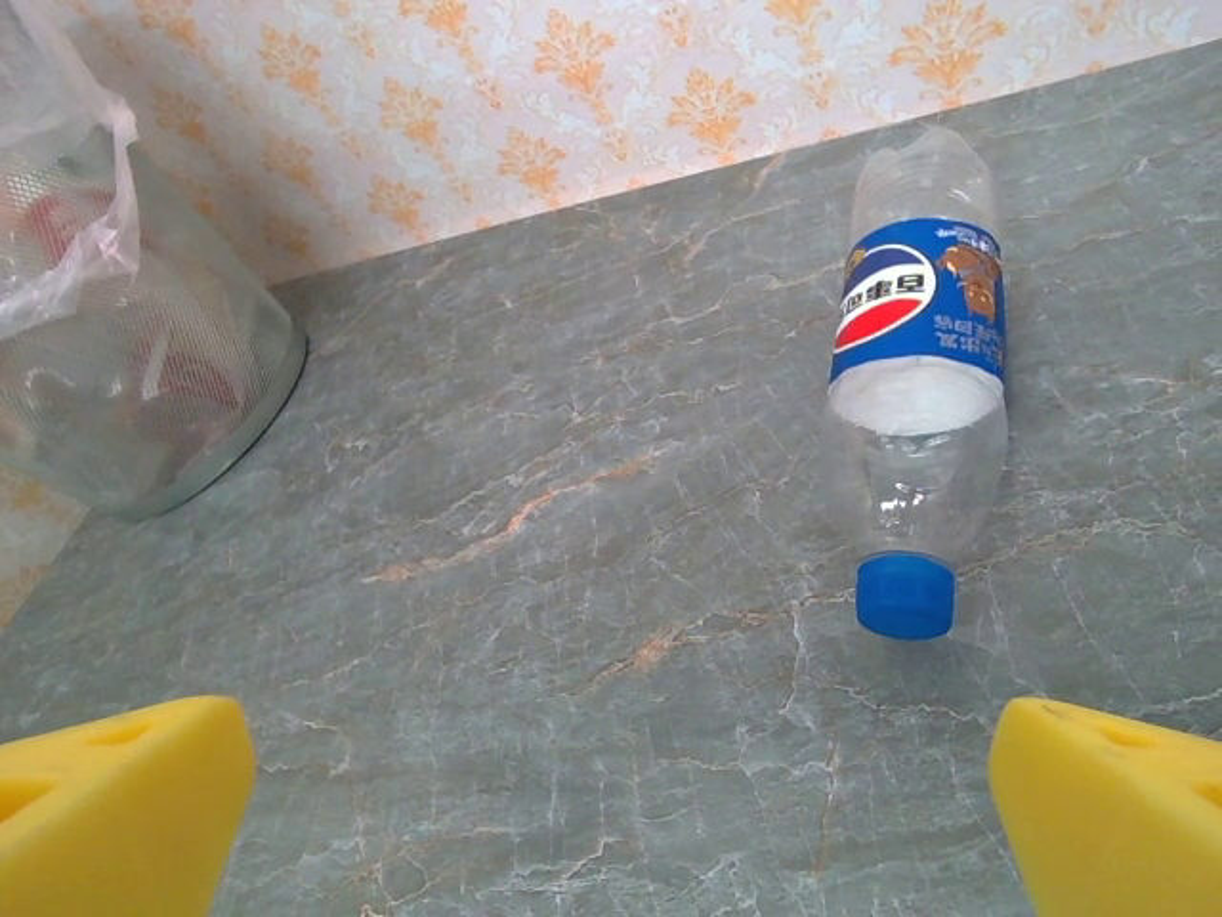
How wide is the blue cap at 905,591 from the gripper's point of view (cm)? around 2.9 cm
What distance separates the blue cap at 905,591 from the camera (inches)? around 9.2 in
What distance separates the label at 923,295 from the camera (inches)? around 11.2 in
